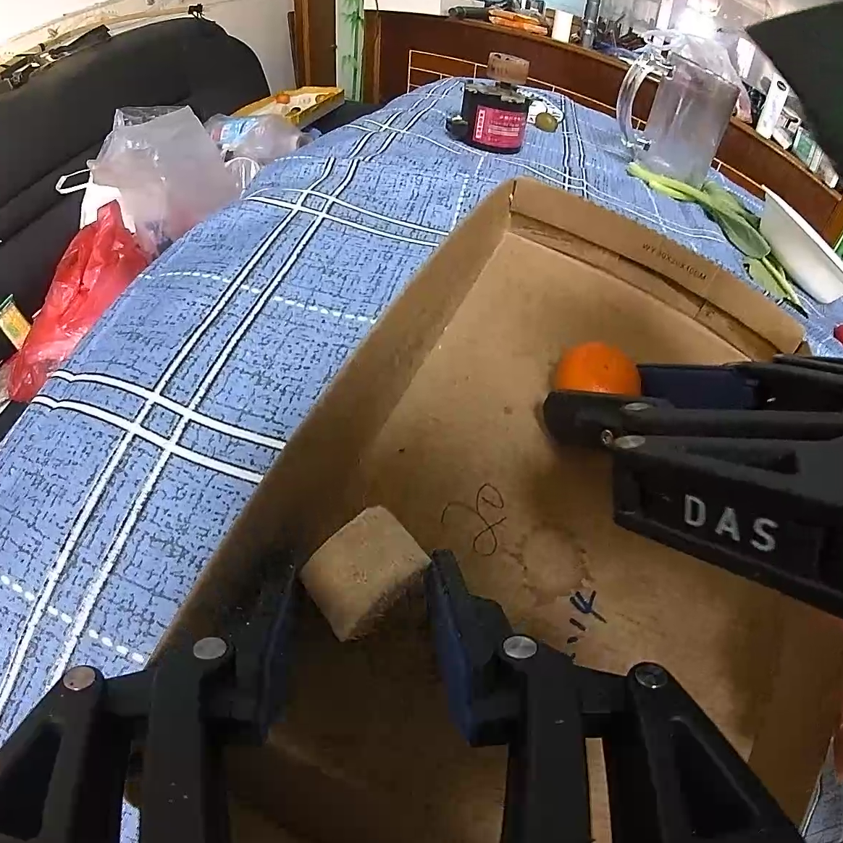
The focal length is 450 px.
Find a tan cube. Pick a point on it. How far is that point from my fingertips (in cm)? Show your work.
Where the fingertips would meet: pixel (364, 561), depth ≈ 13.1 cm
Tan cube: pixel (373, 560), depth ≈ 10.5 cm
Forward = object depth − fingertip depth = 10.5 − 13.1 = -2.6 cm
Right of the fingertips ≈ 0.2 cm
Down from the fingertips ≈ -0.7 cm
Distance = √(forward² + right² + down²) = √((-2.6)² + 0.2² + (-0.7)²) = 2.7 cm
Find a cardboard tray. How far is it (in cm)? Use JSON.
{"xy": [429, 426], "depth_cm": 15.8}
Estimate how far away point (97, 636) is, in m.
0.112
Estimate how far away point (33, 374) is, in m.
0.447
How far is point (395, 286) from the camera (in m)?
0.201
